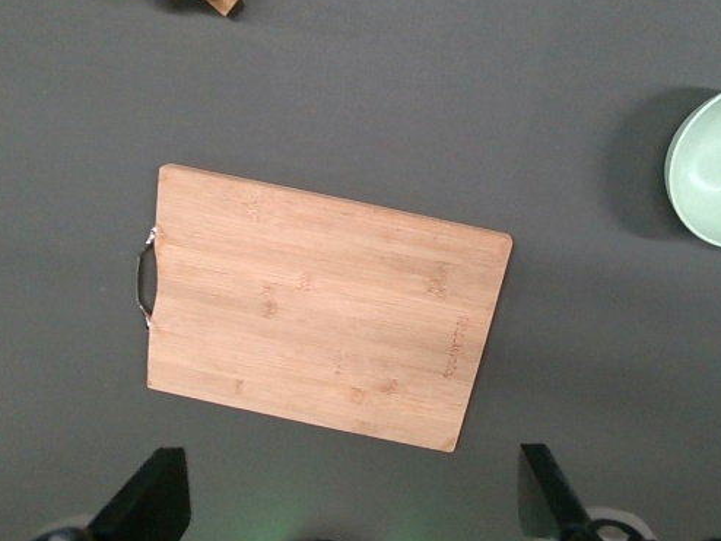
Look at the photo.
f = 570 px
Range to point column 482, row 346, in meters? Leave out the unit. 0.54
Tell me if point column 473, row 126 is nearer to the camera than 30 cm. No
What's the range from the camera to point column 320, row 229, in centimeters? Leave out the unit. 53
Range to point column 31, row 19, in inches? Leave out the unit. 20
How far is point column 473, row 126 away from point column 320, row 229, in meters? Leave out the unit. 0.17
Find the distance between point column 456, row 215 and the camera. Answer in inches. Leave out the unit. 20
